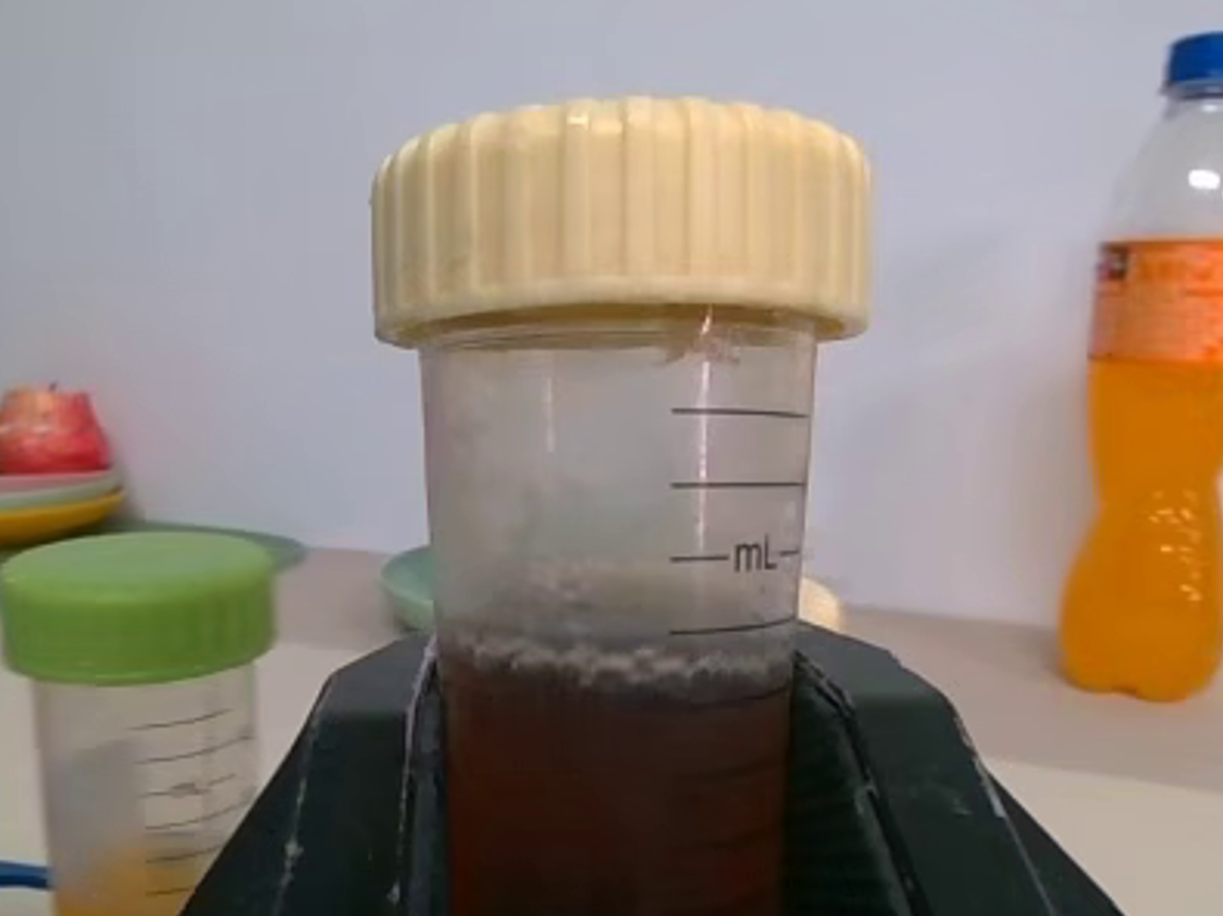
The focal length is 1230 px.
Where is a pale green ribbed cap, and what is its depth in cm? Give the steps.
Pixel: (116, 608)
Edges: (1, 608), (270, 608)
Apparent size = 270 - 1 = 269 px
Physical size ≈ 3.2 cm
Distance = focal length · physical size / apparent size = 1230 · 3.2 / 269 = 14.6 cm
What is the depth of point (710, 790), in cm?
7.8
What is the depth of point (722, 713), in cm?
7.7
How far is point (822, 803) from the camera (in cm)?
7.7
